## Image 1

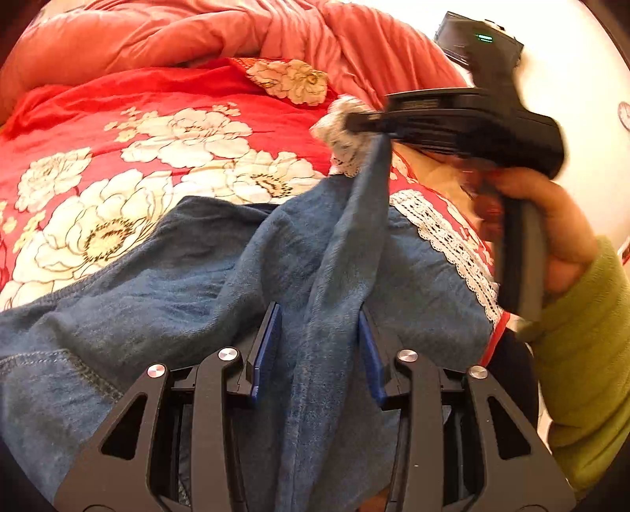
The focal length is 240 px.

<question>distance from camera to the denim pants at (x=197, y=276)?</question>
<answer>~4.8 inches</answer>
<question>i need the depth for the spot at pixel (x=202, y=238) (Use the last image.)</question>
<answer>~5.3 inches</answer>
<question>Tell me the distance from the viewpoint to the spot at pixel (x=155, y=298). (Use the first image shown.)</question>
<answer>~4.0 inches</answer>
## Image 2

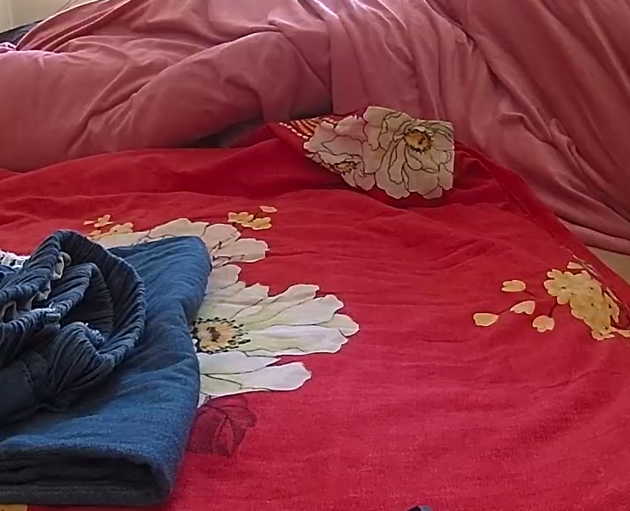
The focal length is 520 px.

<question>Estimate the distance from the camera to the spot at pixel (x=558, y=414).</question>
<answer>~8.4 inches</answer>
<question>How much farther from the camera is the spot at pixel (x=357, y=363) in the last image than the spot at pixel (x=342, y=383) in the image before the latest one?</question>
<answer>6.1 inches</answer>
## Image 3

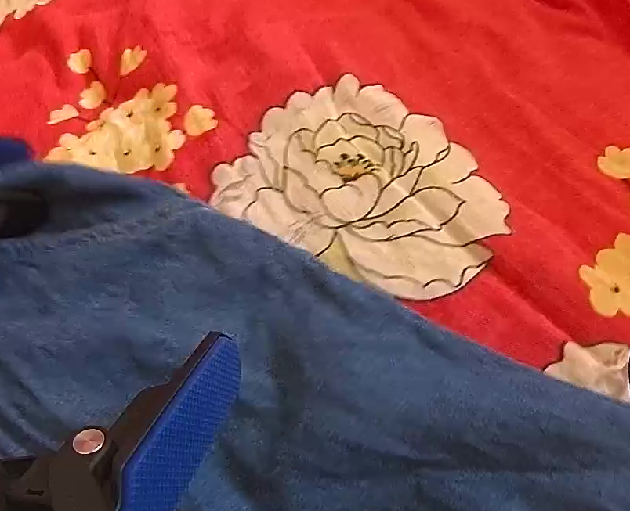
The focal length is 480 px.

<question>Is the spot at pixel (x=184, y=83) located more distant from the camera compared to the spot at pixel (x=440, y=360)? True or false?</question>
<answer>True</answer>
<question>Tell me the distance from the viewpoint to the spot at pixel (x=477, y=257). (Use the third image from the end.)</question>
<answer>~9.8 inches</answer>
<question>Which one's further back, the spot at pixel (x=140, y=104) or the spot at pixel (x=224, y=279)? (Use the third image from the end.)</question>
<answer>The spot at pixel (x=140, y=104)</answer>
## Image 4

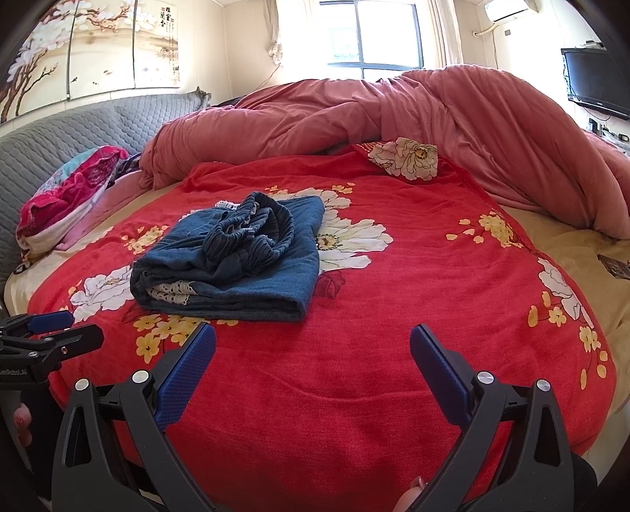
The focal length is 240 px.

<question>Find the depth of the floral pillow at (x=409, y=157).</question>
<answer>~17.0 inches</answer>
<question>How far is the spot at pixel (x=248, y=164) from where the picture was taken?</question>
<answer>~23.3 inches</answer>
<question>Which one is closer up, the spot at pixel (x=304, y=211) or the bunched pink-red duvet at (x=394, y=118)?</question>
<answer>The spot at pixel (x=304, y=211)</answer>
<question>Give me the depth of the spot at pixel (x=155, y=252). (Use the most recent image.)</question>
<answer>~7.7 inches</answer>
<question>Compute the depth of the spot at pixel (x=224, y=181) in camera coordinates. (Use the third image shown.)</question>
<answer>~7.6 inches</answer>
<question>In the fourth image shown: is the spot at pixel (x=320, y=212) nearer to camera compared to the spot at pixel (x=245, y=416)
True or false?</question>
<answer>False</answer>
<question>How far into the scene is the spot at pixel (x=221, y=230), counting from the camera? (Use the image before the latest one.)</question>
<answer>~6.4 inches</answer>
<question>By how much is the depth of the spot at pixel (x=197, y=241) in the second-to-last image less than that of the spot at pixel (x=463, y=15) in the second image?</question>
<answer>16.9 inches</answer>
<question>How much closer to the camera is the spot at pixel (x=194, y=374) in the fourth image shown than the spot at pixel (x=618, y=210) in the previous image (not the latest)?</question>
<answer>3.2 inches</answer>
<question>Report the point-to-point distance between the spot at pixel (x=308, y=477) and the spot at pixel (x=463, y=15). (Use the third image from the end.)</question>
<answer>~23.5 inches</answer>
